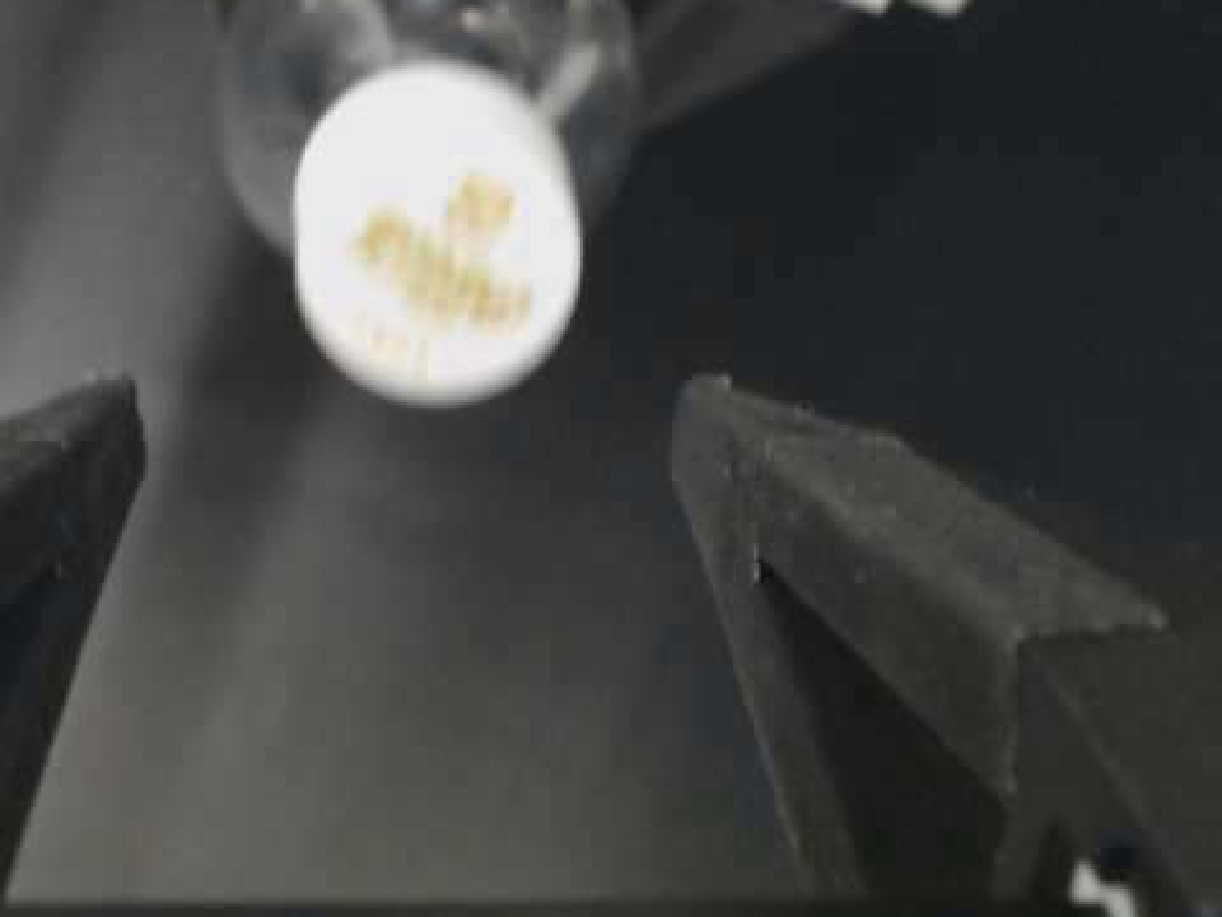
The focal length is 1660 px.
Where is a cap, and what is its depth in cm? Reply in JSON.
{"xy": [434, 233], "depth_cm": 17.9}
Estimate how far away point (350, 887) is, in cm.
45.4
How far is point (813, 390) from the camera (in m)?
0.407
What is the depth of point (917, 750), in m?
0.122
